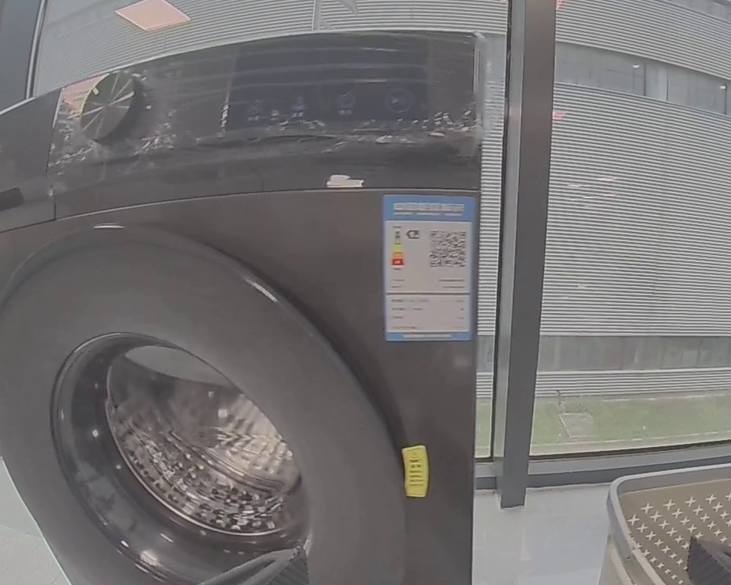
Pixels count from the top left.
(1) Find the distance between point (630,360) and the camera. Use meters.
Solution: about 0.892 meters
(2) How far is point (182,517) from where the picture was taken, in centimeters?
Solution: about 47.2 centimeters
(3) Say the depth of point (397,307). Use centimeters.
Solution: about 30.2 centimeters
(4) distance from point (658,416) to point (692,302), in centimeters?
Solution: about 35.4 centimeters
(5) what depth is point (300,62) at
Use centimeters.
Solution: about 28.6 centimeters
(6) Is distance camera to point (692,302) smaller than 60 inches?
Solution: yep
